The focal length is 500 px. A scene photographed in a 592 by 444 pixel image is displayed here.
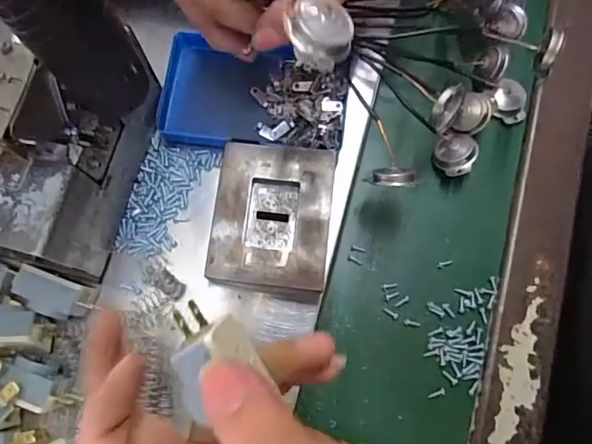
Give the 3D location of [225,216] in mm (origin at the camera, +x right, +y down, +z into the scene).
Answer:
(-39, -3, 272)

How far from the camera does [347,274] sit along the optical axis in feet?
1.022

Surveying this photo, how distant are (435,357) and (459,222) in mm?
87

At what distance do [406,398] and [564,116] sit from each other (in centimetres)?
21.0

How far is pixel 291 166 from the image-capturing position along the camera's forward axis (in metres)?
0.280

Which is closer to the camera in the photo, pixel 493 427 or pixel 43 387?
pixel 43 387

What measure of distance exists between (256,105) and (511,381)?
225mm

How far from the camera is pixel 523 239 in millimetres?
319

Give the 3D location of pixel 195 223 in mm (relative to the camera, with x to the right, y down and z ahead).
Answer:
(-61, 1, 298)

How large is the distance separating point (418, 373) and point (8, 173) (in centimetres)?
24.6

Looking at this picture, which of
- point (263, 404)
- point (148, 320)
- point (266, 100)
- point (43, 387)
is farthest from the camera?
point (266, 100)

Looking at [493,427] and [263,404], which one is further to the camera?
[493,427]

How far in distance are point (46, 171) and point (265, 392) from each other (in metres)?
0.149

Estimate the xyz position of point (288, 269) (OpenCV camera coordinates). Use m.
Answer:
(-0.004, 0.025, 0.266)

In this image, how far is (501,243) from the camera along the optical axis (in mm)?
320

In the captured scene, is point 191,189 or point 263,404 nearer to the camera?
point 263,404

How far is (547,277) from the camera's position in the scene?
12.33 inches

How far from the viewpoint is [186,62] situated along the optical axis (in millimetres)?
316

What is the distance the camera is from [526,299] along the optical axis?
309 millimetres

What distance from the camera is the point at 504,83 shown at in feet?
1.093

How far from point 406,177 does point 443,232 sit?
6.7 centimetres

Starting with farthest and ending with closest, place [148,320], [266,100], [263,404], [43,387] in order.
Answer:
[266,100], [148,320], [43,387], [263,404]

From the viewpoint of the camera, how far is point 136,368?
165mm
